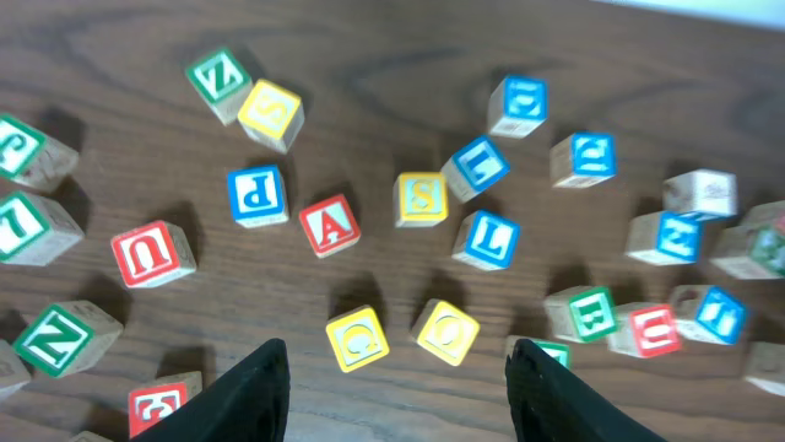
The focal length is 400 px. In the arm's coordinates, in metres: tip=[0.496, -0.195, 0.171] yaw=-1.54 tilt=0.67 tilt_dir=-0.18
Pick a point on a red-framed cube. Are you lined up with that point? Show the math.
Red-framed cube: at (328, 221)
Spot straight below the gripper: (352, 325)
Error right in the picture ≈ -0.016 m
Error up in the picture ≈ 0.061 m
Picture right, in the arm's axes = (cos(yaw), sin(yaw)) = (cos(-1.54), sin(-1.54)) = (0.031, -1.000)
Picture up, in the arm's axes = (-sin(yaw), cos(yaw)) = (1.000, 0.031)
Move = error right × picture right + error up × picture up = -0.016 × (0.031, -1.000) + 0.061 × (1.000, 0.031) = (0.061, 0.018) m
Target = tip + move = (0.496, -0.195) + (0.061, 0.018) = (0.557, -0.177) m
Distance to move = √(0.061² + 0.018²) = 0.064 m
Lined up (within 0.02 m)? 0.064 ≥ 0.02, so no
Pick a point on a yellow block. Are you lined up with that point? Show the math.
Yellow block: at (356, 333)
Spot straight below the gripper: (352, 325)
Error right in the picture ≈ 0.003 m
Error up in the picture ≈ -0.005 m
Picture right, in the arm's axes = (cos(yaw), sin(yaw)) = (cos(-1.54), sin(-1.54)) = (0.031, -1.000)
Picture up, in the arm's axes = (-sin(yaw), cos(yaw)) = (1.000, 0.031)
Move = error right × picture right + error up × picture up = 0.003 × (0.031, -1.000) + (-0.005) × (1.000, 0.031) = (-0.005, -0.003) m
Target = tip + move = (0.496, -0.195) + (-0.005, -0.003) = (0.491, -0.198) m
Distance to move = √((-0.005)² + (-0.003)²) = 0.006 m
Lined up (within 0.02 m)? 0.006 < 0.02, so yes
